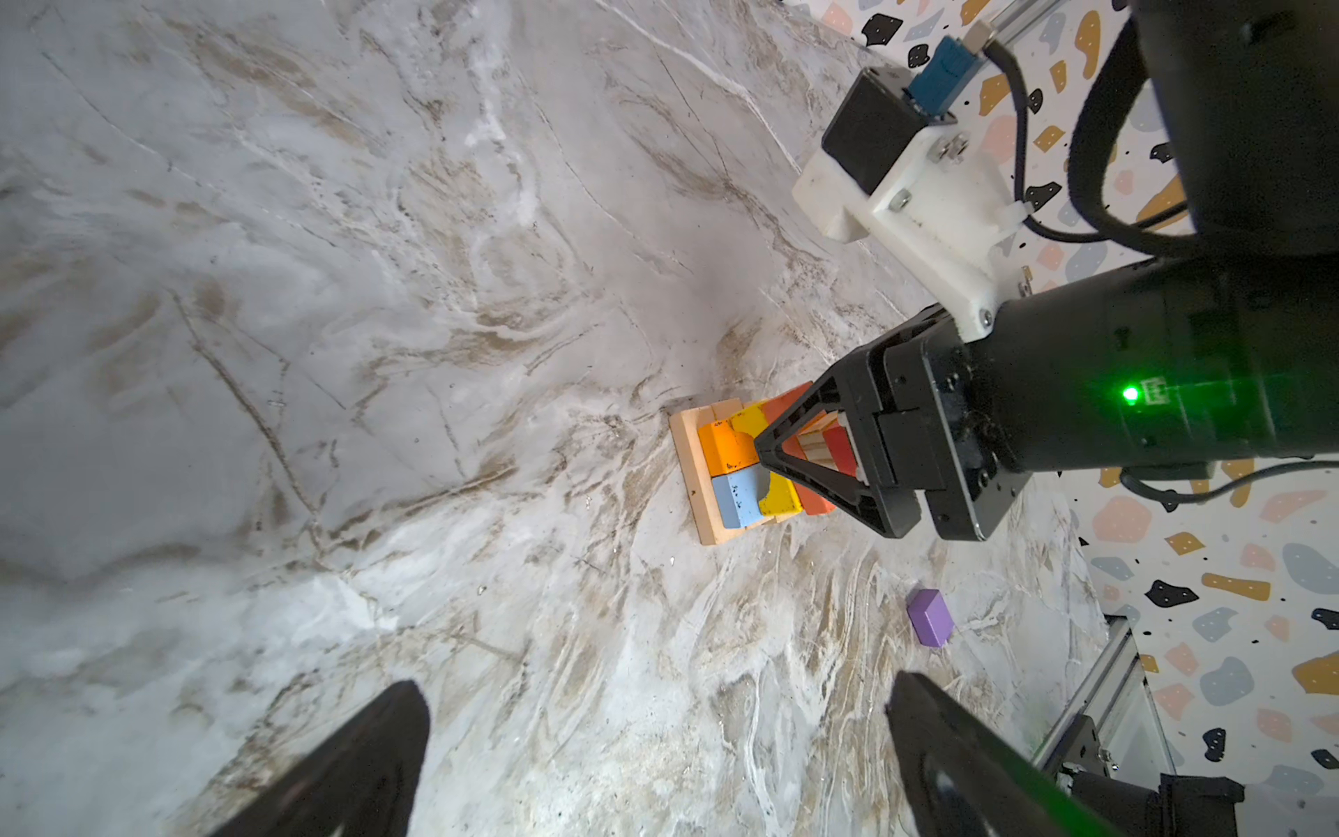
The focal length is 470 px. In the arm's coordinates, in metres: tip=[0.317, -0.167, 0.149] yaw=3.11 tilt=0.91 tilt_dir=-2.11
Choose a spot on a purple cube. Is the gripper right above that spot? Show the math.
Purple cube: at (927, 608)
Going straight down, the gripper lands at: (489, 649)
Offset right in the picture ≈ 0.321 m
Offset up in the picture ≈ 0.010 m
Picture right, in the arm's axes = (cos(yaw), sin(yaw)) = (cos(3.11), sin(3.11)) = (-1.000, 0.032)
Picture up, in the arm's axes = (-sin(yaw), cos(yaw)) = (-0.032, -1.000)
Move = offset right × picture right + offset up × picture up = 0.321 × (-1.000, 0.032) + 0.010 × (-0.032, -1.000) = (-0.321, 0.000) m
Goal = tip + move = (0.317, -0.167) + (-0.321, 0.000) = (-0.004, -0.167) m
Distance to move = √((-0.321)² + 0.000²) = 0.321 m
Lined up (within 0.02 m)? 0.321 ≥ 0.02, so no
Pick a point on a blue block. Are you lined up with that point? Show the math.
Blue block: at (741, 486)
Going straight down, the gripper lands at: (489, 649)
Offset right in the picture ≈ 0.122 m
Offset up in the picture ≈ 0.075 m
Picture right, in the arm's axes = (cos(yaw), sin(yaw)) = (cos(3.11), sin(3.11)) = (-1.000, 0.032)
Picture up, in the arm's axes = (-sin(yaw), cos(yaw)) = (-0.032, -1.000)
Move = offset right × picture right + offset up × picture up = 0.122 × (-1.000, 0.032) + 0.075 × (-0.032, -1.000) = (-0.124, -0.071) m
Goal = tip + move = (0.317, -0.167) + (-0.124, -0.071) = (0.193, -0.238) m
Distance to move = √((-0.124)² + (-0.071)²) = 0.143 m
Lined up (within 0.02 m)? 0.143 ≥ 0.02, so no
